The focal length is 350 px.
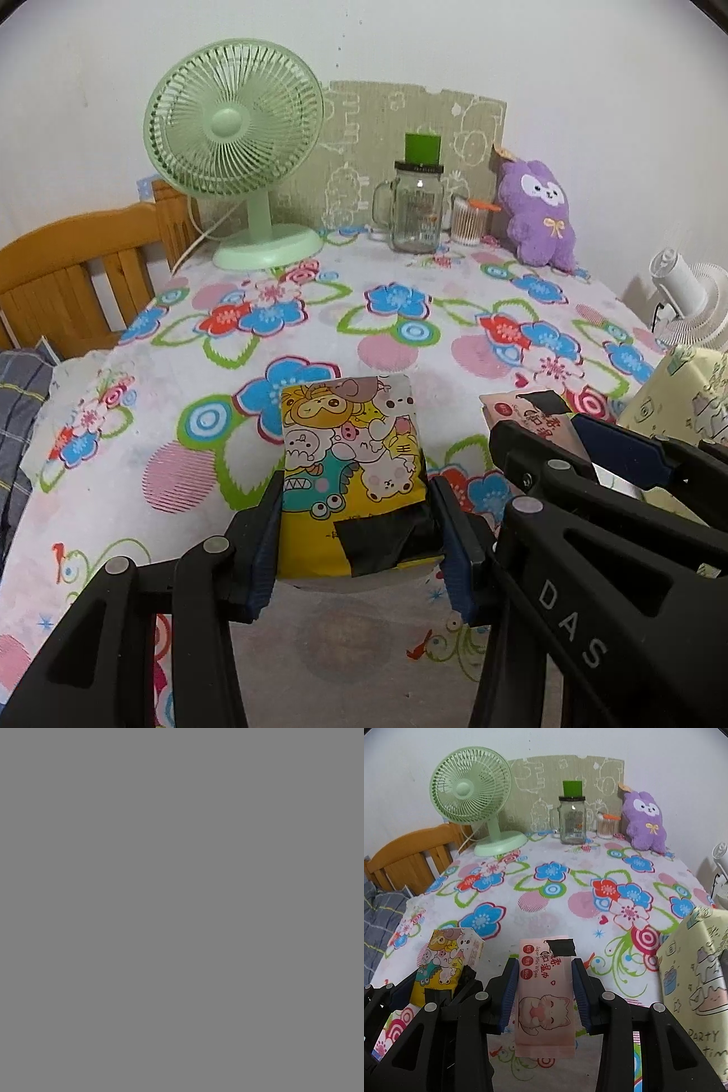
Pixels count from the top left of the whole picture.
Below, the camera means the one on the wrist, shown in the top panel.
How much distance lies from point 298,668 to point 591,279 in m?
0.651

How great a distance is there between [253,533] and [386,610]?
0.108m

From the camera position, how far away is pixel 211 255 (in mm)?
505

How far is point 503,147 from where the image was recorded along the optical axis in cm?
51.2

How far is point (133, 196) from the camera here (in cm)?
49.8

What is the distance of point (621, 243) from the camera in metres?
0.624

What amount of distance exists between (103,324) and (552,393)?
86.6cm

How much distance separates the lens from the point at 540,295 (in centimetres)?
41.9

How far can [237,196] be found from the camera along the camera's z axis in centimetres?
37.7

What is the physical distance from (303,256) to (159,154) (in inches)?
10.06

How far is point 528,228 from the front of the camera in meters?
0.489

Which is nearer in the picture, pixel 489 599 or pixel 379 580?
pixel 489 599

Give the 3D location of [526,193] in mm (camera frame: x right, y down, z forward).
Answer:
(272, -292, 484)

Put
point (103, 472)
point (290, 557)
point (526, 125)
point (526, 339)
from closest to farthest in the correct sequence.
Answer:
point (290, 557) < point (103, 472) < point (526, 339) < point (526, 125)

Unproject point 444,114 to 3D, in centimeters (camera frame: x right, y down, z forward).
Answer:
(14.1, -44.2, 47.8)

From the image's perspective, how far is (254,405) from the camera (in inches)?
9.82
